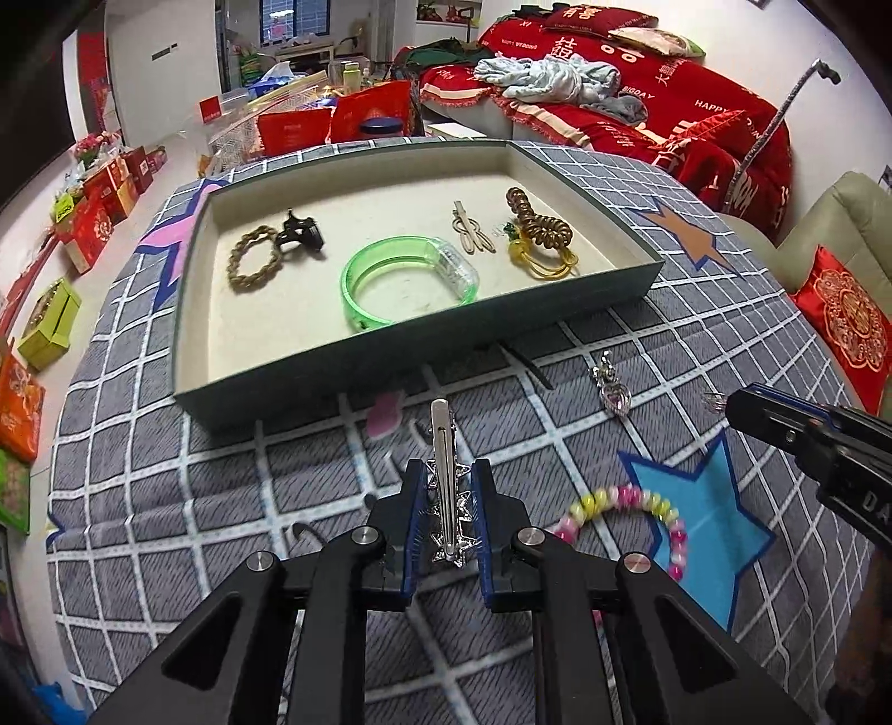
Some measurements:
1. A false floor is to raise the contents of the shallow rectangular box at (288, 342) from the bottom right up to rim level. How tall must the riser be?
Around 3.3 cm.
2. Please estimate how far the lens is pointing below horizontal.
Around 54°.
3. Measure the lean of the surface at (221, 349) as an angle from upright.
Around 89°.
